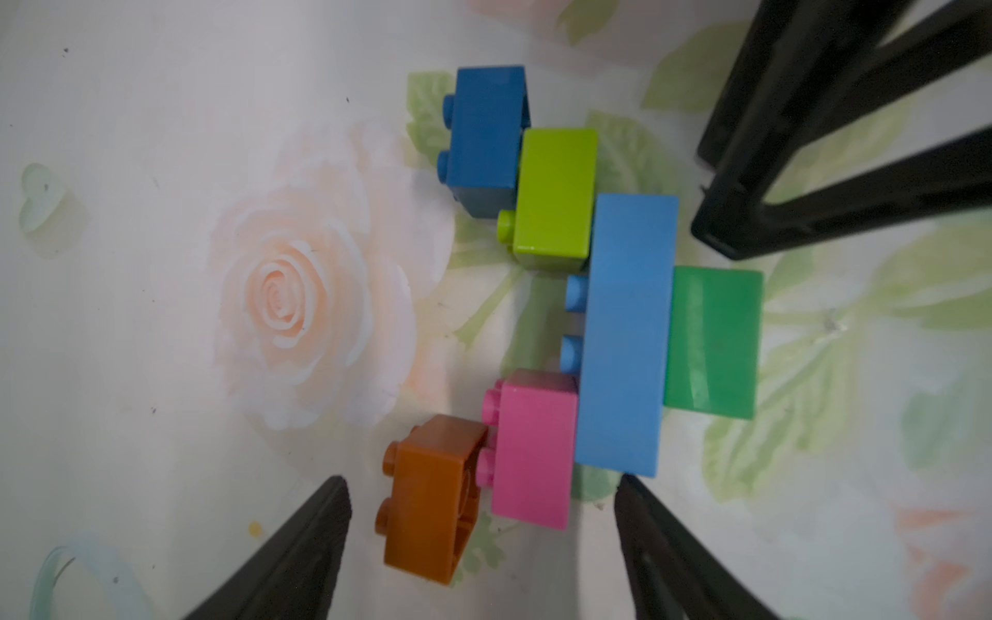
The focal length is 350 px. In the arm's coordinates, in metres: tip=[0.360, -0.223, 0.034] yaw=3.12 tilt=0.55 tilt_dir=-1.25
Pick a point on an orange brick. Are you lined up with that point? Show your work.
Orange brick: pixel (430, 498)
Where the gripper would land: (485, 496)
Error right in the image ~ -0.016 m
Error up in the image ~ -0.002 m
Image right, in the arm's axes = (cos(yaw), sin(yaw)) = (cos(3.12), sin(3.12)) = (-1.000, 0.022)
Image up, in the arm's axes = (-sin(yaw), cos(yaw)) = (-0.022, -1.000)
Move = error right * image right + error up * image up = -0.016 * (-1.000, 0.022) + (-0.002) * (-0.022, -1.000) = (0.016, 0.002) m
New position = tip + move = (0.360, -0.223) + (0.016, 0.002) = (0.376, -0.221) m
Distance to move = sqrt(0.016**2 + 0.002**2) = 0.016 m
Lined up (within 0.02 m)? 0.016 < 0.02, so yes
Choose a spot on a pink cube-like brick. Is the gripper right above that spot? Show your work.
Pink cube-like brick: pixel (531, 446)
Where the gripper would land: (485, 496)
Error right in the image ~ 0.013 m
Error up in the image ~ 0.013 m
Image right, in the arm's axes = (cos(yaw), sin(yaw)) = (cos(3.12), sin(3.12)) = (-1.000, 0.022)
Image up, in the arm's axes = (-sin(yaw), cos(yaw)) = (-0.022, -1.000)
Move = error right * image right + error up * image up = 0.013 * (-1.000, 0.022) + 0.013 * (-0.022, -1.000) = (-0.013, -0.013) m
New position = tip + move = (0.360, -0.223) + (-0.013, -0.013) = (0.347, -0.236) m
Distance to move = sqrt((-0.013)**2 + (-0.013)**2) = 0.018 m
Lined up (within 0.02 m)? 0.018 < 0.02, so yes
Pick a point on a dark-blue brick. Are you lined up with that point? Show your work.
Dark-blue brick: pixel (486, 135)
Where the gripper would land: (485, 496)
Error right in the image ~ 0.000 m
Error up in the image ~ 0.094 m
Image right, in the arm's axes = (cos(yaw), sin(yaw)) = (cos(3.12), sin(3.12)) = (-1.000, 0.022)
Image up, in the arm's axes = (-sin(yaw), cos(yaw)) = (-0.022, -1.000)
Move = error right * image right + error up * image up = 0.000 * (-1.000, 0.022) + 0.094 * (-0.022, -1.000) = (-0.002, -0.094) m
New position = tip + move = (0.360, -0.223) + (-0.002, -0.094) = (0.358, -0.317) m
Distance to move = sqrt((-0.002)**2 + (-0.094)**2) = 0.094 m
Lined up (within 0.02 m)? 0.094 >= 0.02, so no
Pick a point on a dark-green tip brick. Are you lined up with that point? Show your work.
Dark-green tip brick: pixel (710, 342)
Where the gripper would land: (485, 496)
Error right in the image ~ 0.056 m
Error up in the image ~ 0.039 m
Image right, in the arm's axes = (cos(yaw), sin(yaw)) = (cos(3.12), sin(3.12)) = (-1.000, 0.022)
Image up, in the arm's axes = (-sin(yaw), cos(yaw)) = (-0.022, -1.000)
Move = error right * image right + error up * image up = 0.056 * (-1.000, 0.022) + 0.039 * (-0.022, -1.000) = (-0.057, -0.038) m
New position = tip + move = (0.360, -0.223) + (-0.057, -0.038) = (0.303, -0.261) m
Distance to move = sqrt((-0.057)**2 + (-0.038)**2) = 0.069 m
Lined up (within 0.02 m)? 0.069 >= 0.02, so no
